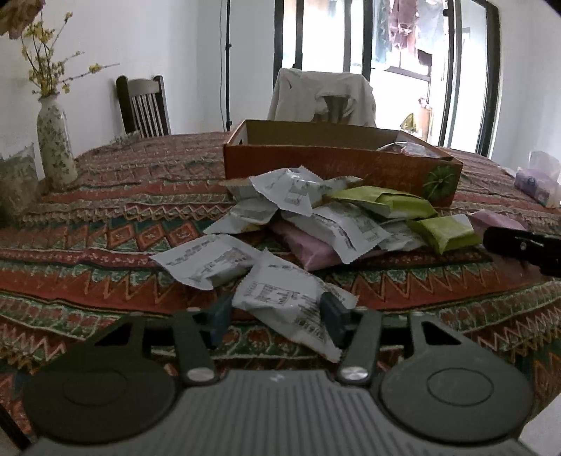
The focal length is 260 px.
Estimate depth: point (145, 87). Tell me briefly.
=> The range from the camera to point (145, 87) is 86.8cm.
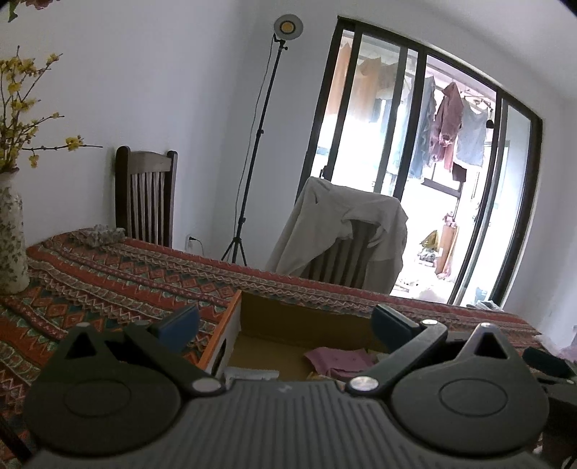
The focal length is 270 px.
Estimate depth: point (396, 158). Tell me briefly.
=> The range from the camera to point (396, 158) is 191.7cm.
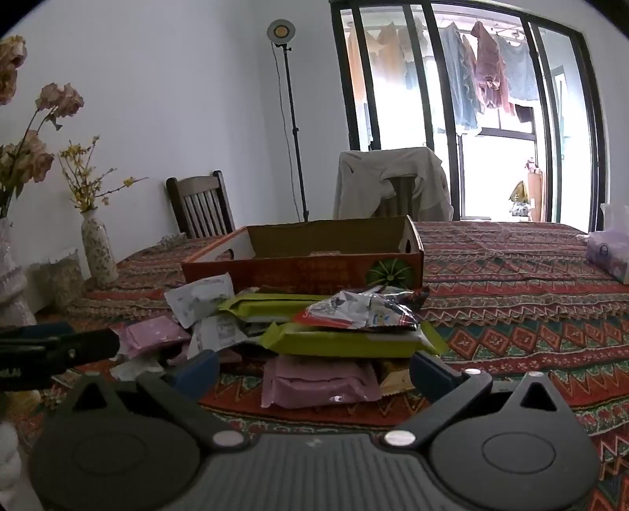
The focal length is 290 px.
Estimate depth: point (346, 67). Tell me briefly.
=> The range from the camera to point (346, 67) is 169.3cm.
